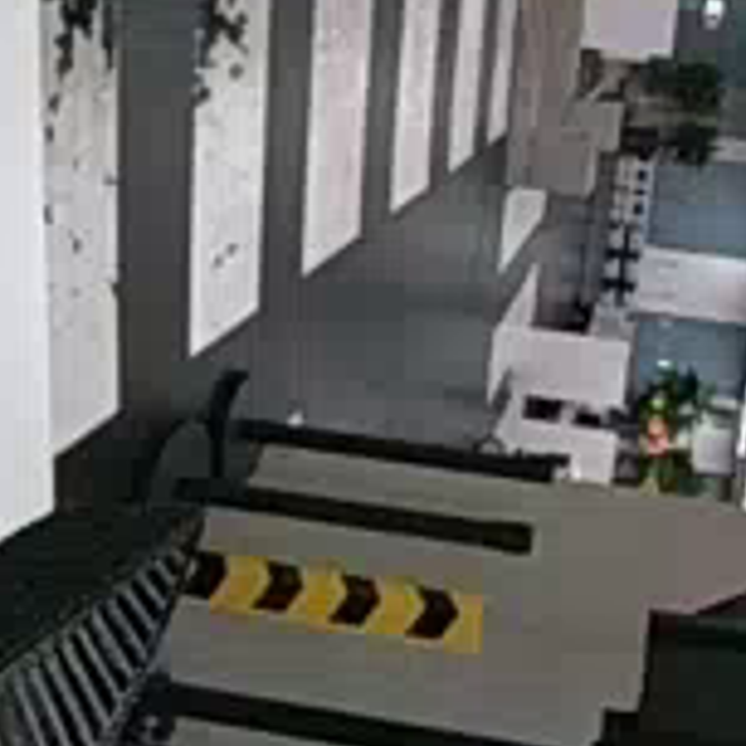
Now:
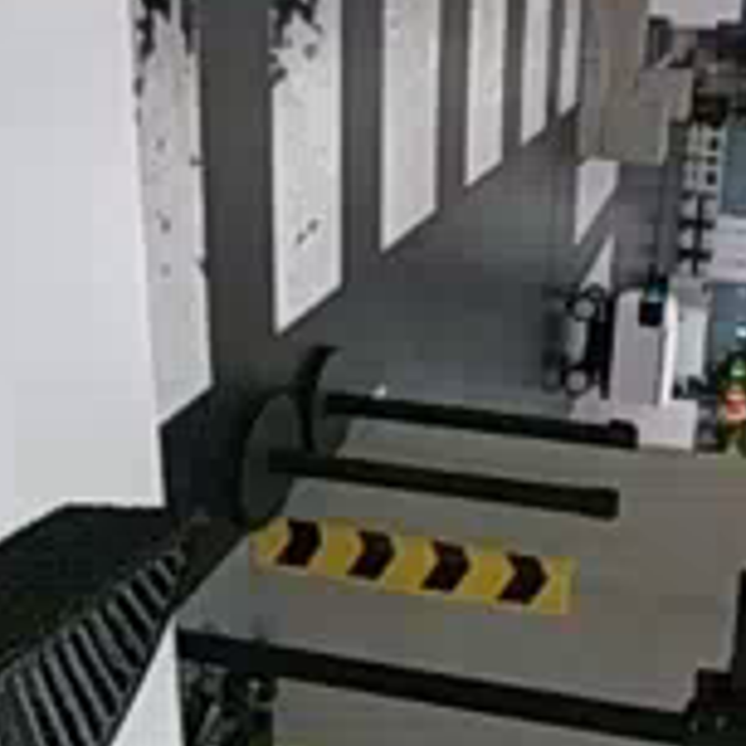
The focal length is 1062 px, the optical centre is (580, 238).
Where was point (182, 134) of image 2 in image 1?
[98, 152]
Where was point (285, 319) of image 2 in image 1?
[199, 343]
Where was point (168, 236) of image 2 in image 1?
[79, 256]
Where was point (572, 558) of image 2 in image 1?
[485, 594]
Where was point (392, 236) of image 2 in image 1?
[313, 260]
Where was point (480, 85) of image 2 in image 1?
[409, 111]
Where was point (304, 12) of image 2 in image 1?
[231, 32]
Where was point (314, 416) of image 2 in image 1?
[225, 444]
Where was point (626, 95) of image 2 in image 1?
[556, 125]
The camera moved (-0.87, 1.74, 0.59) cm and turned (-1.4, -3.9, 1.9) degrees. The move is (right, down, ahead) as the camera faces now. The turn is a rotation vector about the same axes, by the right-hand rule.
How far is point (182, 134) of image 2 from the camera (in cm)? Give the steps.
In image 1: (98, 152)
Lens distortion: small
Without the rotation = (98, 152) rotated by (1.4, 3.9, -1.9) degrees = (179, 143)
Parallax in y = 143 − 134 = 9 px, too small to triangulate
Depth ≈ 210.7 cm
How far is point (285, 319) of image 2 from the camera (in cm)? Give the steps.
In image 1: (199, 343)
Lens distortion: small
Without the rotation = (199, 343) rotated by (1.4, 3.9, -1.9) degrees = (283, 326)
Parallax in y = 326 − 319 = 7 px, too small to triangulate
Depth ≈ 268.6 cm
